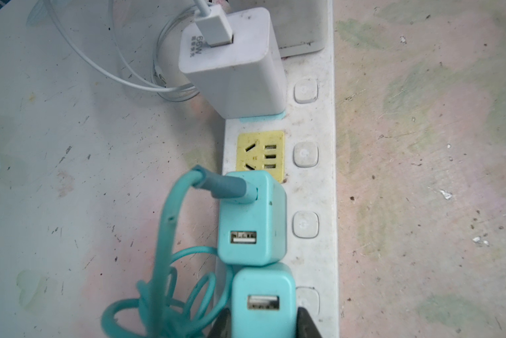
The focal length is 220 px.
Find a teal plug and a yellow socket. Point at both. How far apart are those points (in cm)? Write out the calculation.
Teal plug: at (264, 298), depth: about 7.8 cm
Yellow socket: at (260, 150), depth: about 14.2 cm
Gap in the image plane: about 5.7 cm
Depth gap = 14.2 - 7.8 = 6.4 cm
Distance = sqrt(gap in the image plane^2 + depth gap^2) = sqrt(5.7^2 + 6.4^2) = 8.6 cm
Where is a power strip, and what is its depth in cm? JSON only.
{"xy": [321, 185], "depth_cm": 12.9}
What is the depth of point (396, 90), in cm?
16.2
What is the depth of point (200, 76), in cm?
11.5
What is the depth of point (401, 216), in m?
0.148
